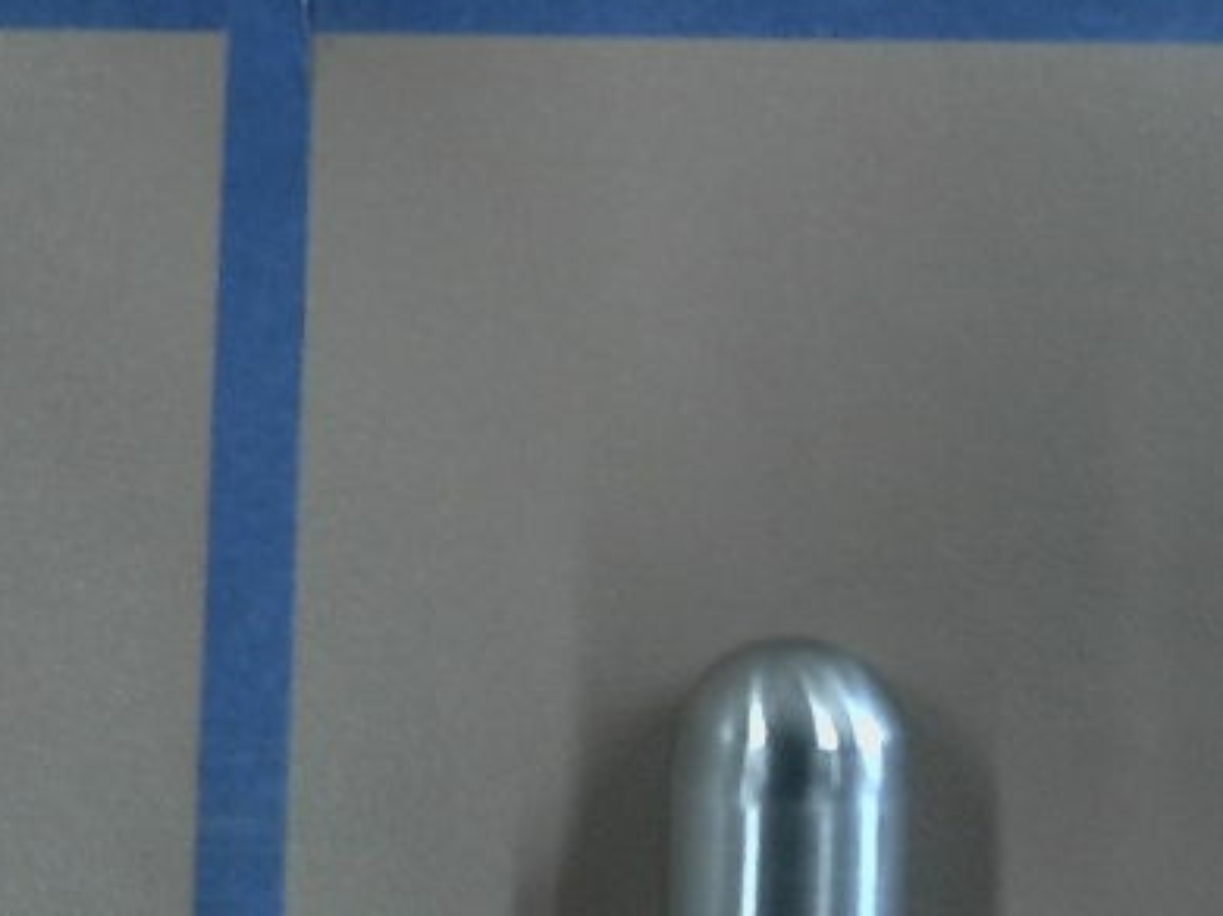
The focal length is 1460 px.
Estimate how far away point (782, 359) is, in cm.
16.3
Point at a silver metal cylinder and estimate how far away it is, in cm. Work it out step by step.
Location: (782, 848)
Edge pixels: (669, 850), (904, 861)
Size in pixels = √((904 - 669)² + (861 - 850)²) = 235 px
Physical size ≈ 2.4 cm
Distance = focal length · physical size / size in pixels = 1460 · 2.4 / 235 = 14.9 cm
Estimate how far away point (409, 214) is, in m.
0.164
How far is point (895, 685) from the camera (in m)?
0.160
